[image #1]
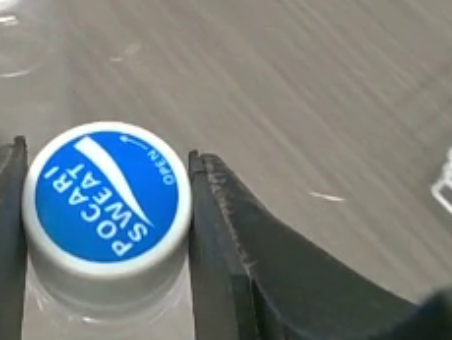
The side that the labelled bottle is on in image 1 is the left.
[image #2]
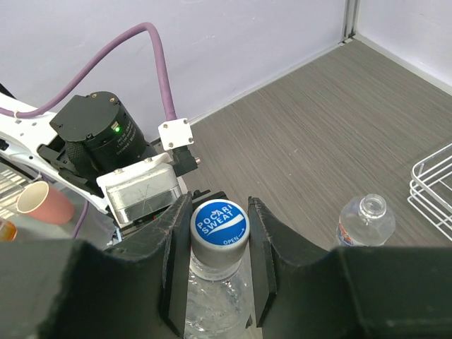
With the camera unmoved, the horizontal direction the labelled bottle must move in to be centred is left.
